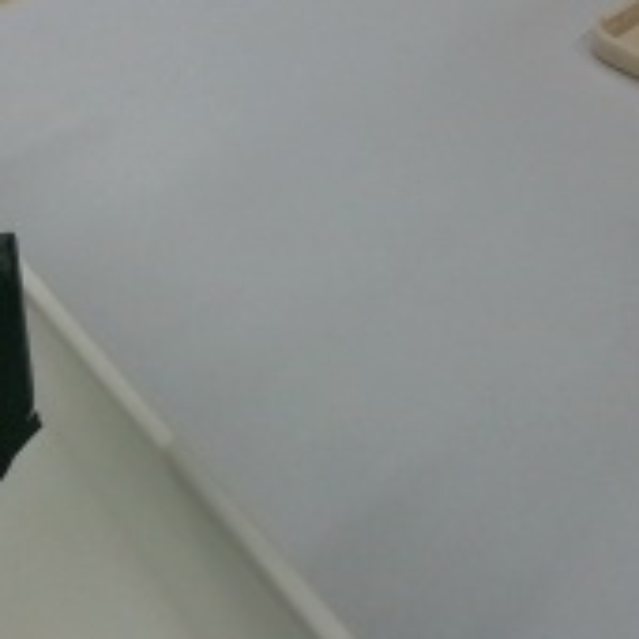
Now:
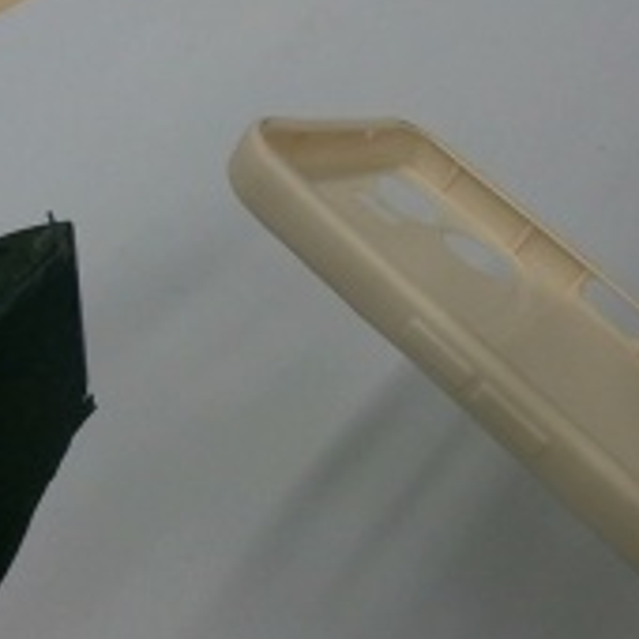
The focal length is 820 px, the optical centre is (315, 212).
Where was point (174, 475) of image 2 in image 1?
[410, 142]
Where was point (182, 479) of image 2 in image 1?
[416, 144]
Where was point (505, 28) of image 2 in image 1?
out of view
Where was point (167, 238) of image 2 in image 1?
[396, 24]
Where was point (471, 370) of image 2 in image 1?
moved
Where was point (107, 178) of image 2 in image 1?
out of view
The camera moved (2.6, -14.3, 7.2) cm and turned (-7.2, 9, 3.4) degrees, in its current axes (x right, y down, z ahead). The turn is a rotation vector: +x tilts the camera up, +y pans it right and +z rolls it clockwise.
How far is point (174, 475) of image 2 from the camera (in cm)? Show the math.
Same point in image 1: (410, 142)
Lens distortion: small
With the camera's turn undone = (410, 142) rotated by (7.2, -9, -3.4) degrees = (274, 35)
Disparity in y = 35 - 475 = -440 px
Pixels from centre = 35 - 212 = -177 px
Depth = (focal length × move down - pixels from centre × move ahead) / disparity = (820 × (-14.3) - (-177) × 7.2) / (-440) = (-11726 - (-1274.4)) / (-440) = -10451.6 / (-440) = 23.8 cm
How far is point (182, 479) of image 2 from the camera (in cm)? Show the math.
Same point in image 1: (416, 144)
Lens distortion: small
With the camera's turn undone = (416, 144) rotated by (7.2, -9, -3.4) degrees = (280, 37)
Disparity in y = 37 - 479 = -442 px
Pixels from centre = 37 - 212 = -175 px
Depth = (focal length × move down - pixels from centre × move ahead) / disparity = (820 × (-14.3) - (-175) × 7.2) / (-442) = (-11726 - (-1260)) / (-442) = -10466 / (-442) = 23.7 cm
